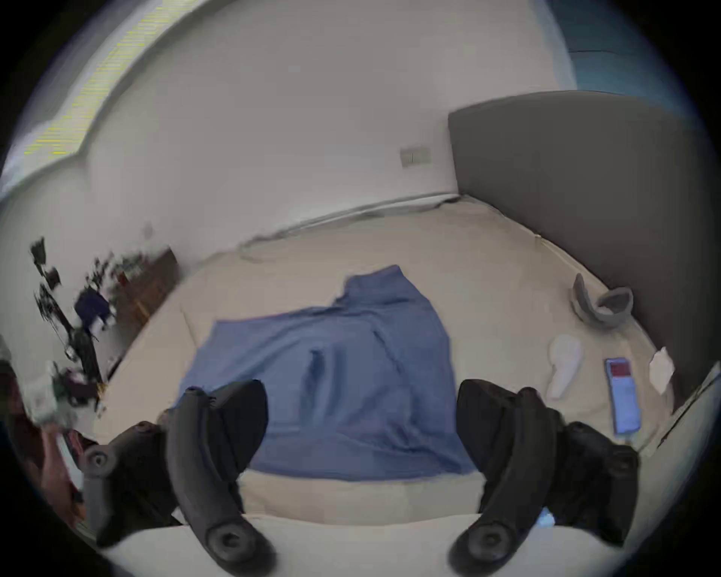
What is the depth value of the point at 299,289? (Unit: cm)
69 centimetres, roughly.

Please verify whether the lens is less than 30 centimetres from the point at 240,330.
No.

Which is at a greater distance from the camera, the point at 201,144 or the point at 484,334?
It's the point at 201,144.

